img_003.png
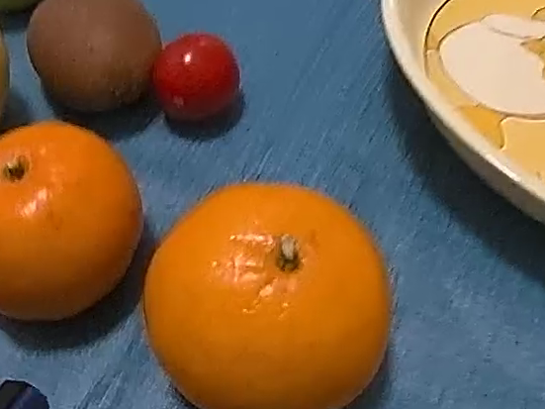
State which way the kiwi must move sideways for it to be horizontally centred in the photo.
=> right
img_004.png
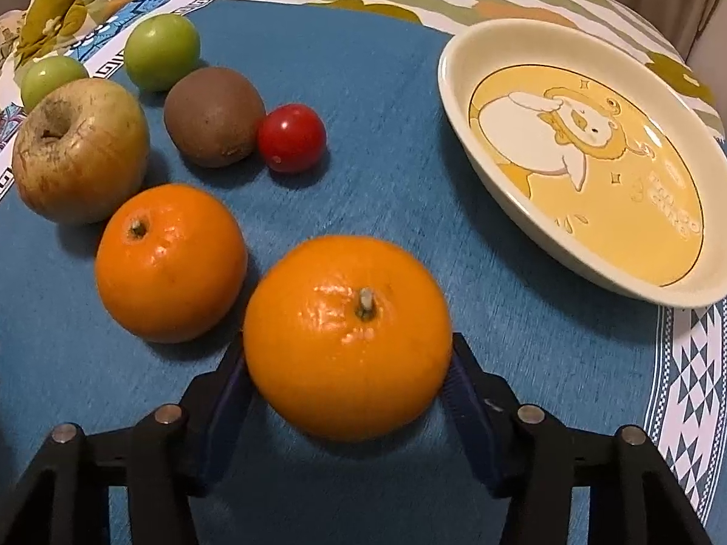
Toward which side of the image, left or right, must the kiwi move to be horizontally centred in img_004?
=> right
